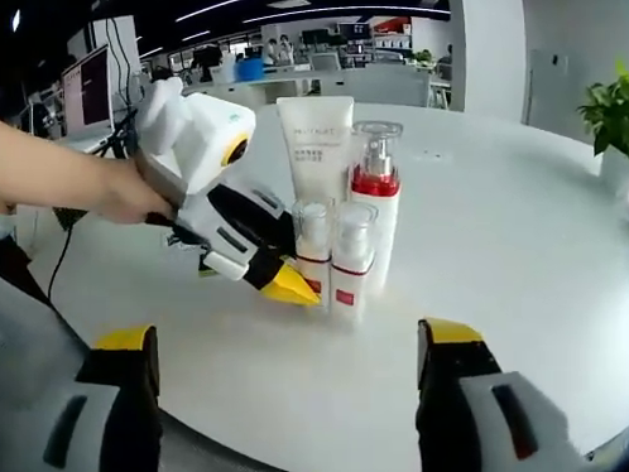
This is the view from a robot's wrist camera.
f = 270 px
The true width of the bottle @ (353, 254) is 28 mm.
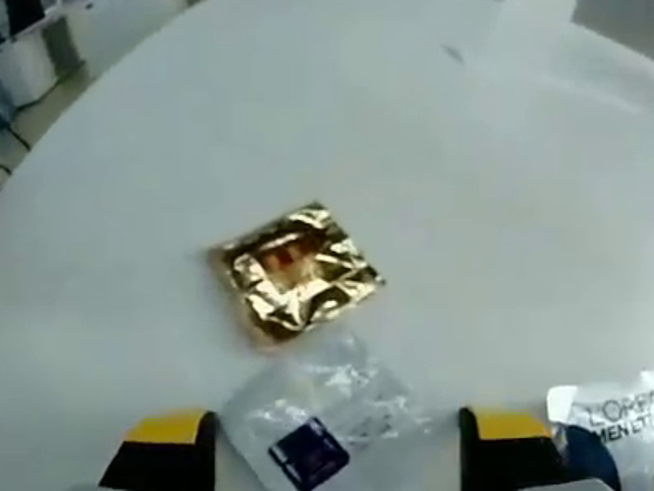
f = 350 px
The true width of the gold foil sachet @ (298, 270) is 61 mm.
